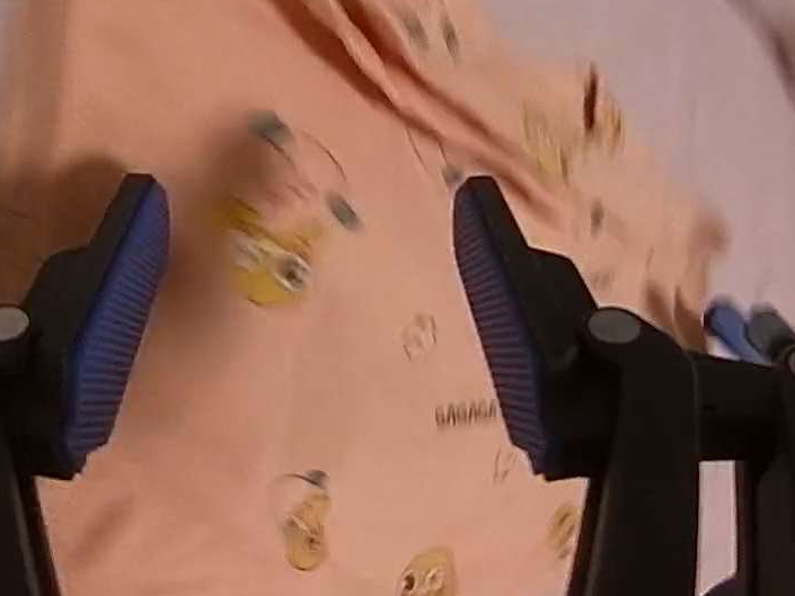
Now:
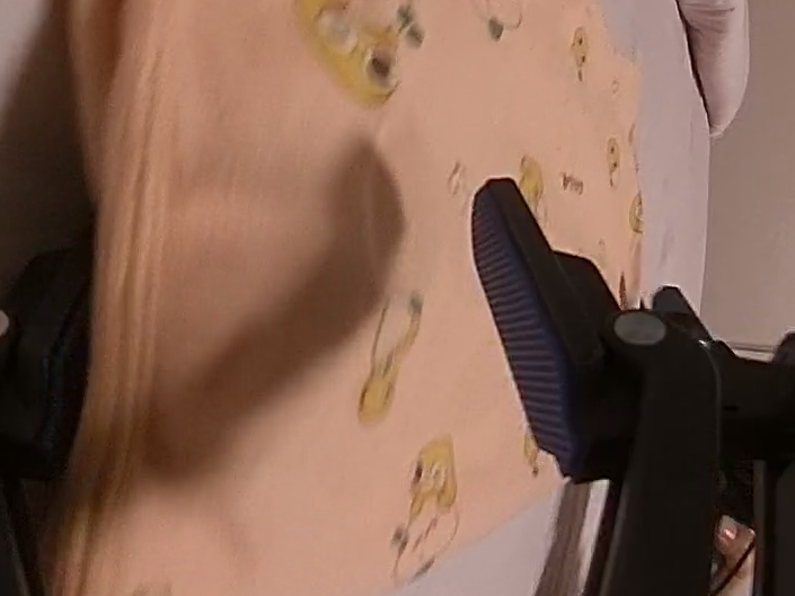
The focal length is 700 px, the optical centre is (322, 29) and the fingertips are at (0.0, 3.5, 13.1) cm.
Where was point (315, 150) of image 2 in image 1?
[219, 364]
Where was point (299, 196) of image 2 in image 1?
[204, 404]
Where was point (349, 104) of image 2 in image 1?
[263, 311]
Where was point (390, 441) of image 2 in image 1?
[360, 569]
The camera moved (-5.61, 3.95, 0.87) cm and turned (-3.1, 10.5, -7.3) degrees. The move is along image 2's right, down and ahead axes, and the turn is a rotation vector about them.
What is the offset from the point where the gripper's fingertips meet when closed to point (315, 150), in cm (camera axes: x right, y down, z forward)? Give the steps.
Same point in image 1: (219, 364)
Lens distortion: significant, but it mostly cancels in the depth
Corrected for the turn = (219, 364) rotated by (3.1, -10.5, 7.3) degrees = (46, 310)
Disparity in x = 46 - 315 = -269 px
Pixels from centre = 46 - 322 = -276 px
Depth = (focal length * move right - pixels from centre * move ahead) / disparity = (700 * (-5.61) - (-276) * 0.87) / (-269) = (-3927 - (-240.12)) / (-269) = -3686.88 / (-269) = 13.7 cm
Right of the camera = (x - centre x) * depth / focal length = (315 - 322) * 13.7 / 700 = -0.1 cm
Down from the camera = (y - centre y) * depth / focal length = (150 - 29) * 13.7 / 700 = 2.4 cm
Offset = (right, down, depth) - fingertips = (-0.1, 2.4, 13.7) - (0.0, 3.5, 13.1) = (-0.1, -1.1, 0.6) cm
Would closing now pinch that exact spot? maybe
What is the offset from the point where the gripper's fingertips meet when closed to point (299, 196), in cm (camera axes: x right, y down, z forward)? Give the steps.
Same point in image 1: (204, 404)
Lens distortion: significant, but it mostly cancels in the depth
Corrected for the turn = (204, 404) rotated by (3.1, -10.5, 7.3) degrees = (25, 349)
Disparity in x = 25 - 299 = -274 px
Pixels from centre = 25 - 322 = -297 px
Depth = (focal length * move right - pixels from centre * move ahead) / disparity = (700 * (-5.61) - (-297) * 0.87) / (-274) = (-3927 - (-258.39)) / (-274) = -3668.61 / (-274) = 13.4 cm
Right of the camera = (x - centre x) * depth / focal length = (299 - 322) * 13.4 / 700 = -0.4 cm
Down from the camera = (y - centre y) * depth / focal length = (196 - 29) * 13.4 / 700 = 3.2 cm
Offset = (right, down, depth) - fingertips = (-0.4, 3.2, 13.4) - (0.0, 3.5, 13.1) = (-0.4, -0.3, 0.3) cm
Would closing now pinch that exact spot? yes
